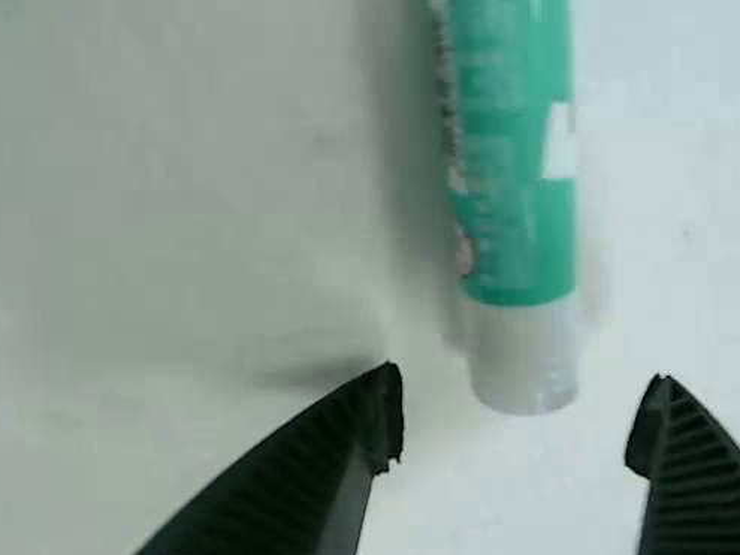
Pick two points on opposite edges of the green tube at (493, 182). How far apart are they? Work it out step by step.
Actual span ~ 2.5 cm
Endpoints: (445, 184), (574, 179)
Span in pixels = sqrt((574 - 445)**2 + (184 - 179)**2) = 129 px
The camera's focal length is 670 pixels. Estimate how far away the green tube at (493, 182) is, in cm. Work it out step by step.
Distance from the camera = focal length * actual span / span in pixels = 670 * 2.5 / 129 = 13.0 cm
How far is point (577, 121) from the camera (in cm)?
14.1
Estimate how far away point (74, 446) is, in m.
0.144
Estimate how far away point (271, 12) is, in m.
0.118
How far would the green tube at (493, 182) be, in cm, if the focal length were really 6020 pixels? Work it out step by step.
Distance from the camera = focal length * actual span / span in pixels = 6020 * 2.5 / 129 = 116.7 cm
